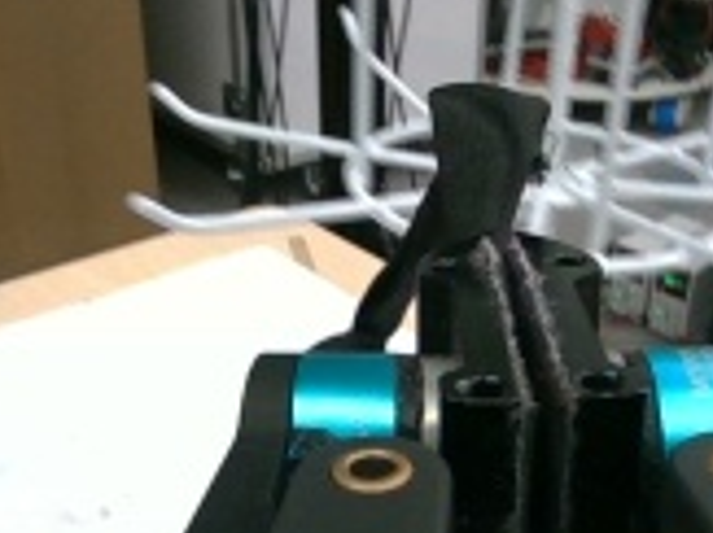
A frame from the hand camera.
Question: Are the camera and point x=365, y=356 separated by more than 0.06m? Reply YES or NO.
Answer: YES

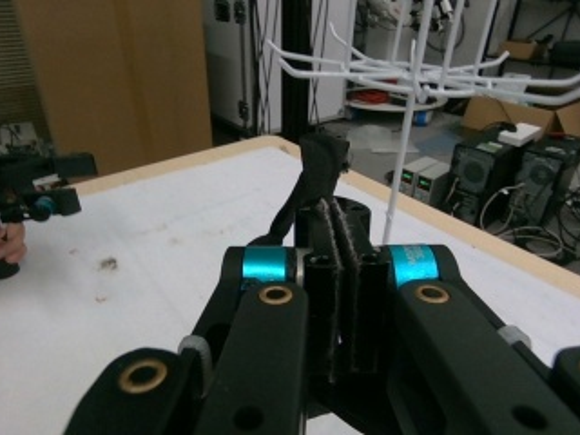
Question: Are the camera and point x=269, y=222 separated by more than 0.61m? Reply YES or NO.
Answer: NO

